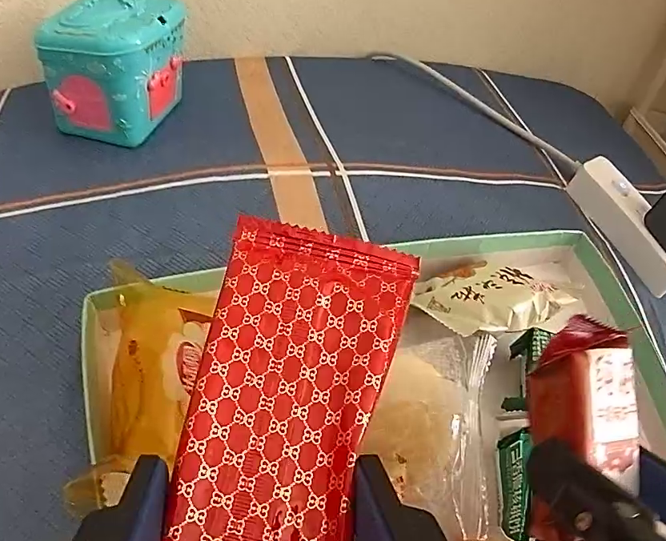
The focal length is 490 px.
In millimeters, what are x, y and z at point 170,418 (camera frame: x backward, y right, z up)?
(-147, -52, -47)

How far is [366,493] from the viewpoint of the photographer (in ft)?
0.328

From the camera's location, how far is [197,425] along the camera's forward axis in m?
0.116

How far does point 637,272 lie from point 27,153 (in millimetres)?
449

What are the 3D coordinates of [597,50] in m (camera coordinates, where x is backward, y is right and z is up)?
(-0.479, 0.318, 0.267)

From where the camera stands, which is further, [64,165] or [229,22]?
[229,22]

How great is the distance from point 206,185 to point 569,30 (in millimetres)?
437

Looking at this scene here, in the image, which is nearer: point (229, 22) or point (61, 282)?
point (61, 282)

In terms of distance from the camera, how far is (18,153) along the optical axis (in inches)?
10.91

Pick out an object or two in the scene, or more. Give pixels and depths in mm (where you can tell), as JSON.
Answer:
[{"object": "green-rimmed white box", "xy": [648, 338]}, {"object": "teal toy chest", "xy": [113, 64], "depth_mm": 241}]

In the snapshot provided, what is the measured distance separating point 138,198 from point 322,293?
0.172 meters

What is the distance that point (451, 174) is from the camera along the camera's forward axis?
0.333 m

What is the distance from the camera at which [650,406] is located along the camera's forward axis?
245 millimetres

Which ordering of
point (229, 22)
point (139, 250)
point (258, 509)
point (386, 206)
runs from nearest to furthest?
point (258, 509), point (139, 250), point (386, 206), point (229, 22)

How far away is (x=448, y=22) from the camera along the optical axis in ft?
1.375

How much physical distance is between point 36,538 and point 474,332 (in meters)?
0.208

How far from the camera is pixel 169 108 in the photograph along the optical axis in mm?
316

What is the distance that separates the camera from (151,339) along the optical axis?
0.164 meters
